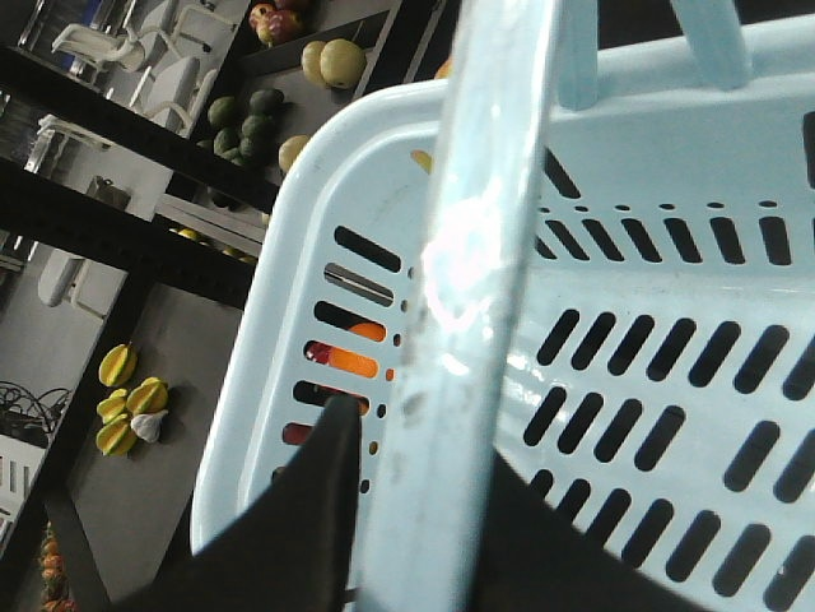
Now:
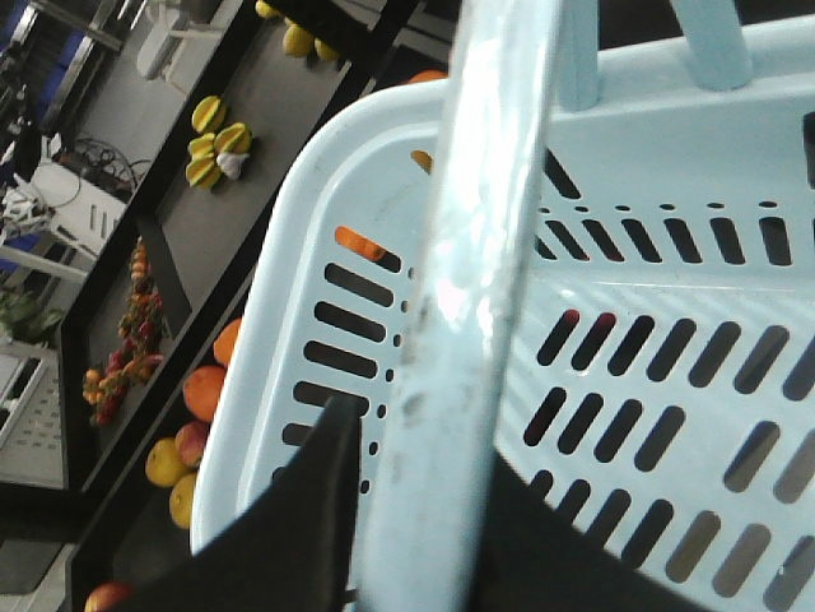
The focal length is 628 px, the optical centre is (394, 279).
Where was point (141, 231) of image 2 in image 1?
[52, 514]
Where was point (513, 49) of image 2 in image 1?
moved
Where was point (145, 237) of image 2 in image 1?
[57, 522]
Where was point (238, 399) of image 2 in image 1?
moved
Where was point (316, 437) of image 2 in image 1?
on the gripper
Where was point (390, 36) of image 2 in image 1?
hidden
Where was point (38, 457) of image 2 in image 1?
out of view
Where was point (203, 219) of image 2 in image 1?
[122, 493]
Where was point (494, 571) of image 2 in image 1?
on the gripper
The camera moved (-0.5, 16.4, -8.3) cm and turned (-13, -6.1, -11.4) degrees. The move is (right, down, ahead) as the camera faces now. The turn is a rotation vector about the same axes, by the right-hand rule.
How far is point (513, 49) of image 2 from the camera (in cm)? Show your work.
Same point in image 1: it moved, so can't triangulate
Depth ≈ 8.6 cm
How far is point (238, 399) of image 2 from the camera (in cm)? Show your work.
Same point in image 1: it moved, so can't triangulate
Depth ≈ 24.5 cm
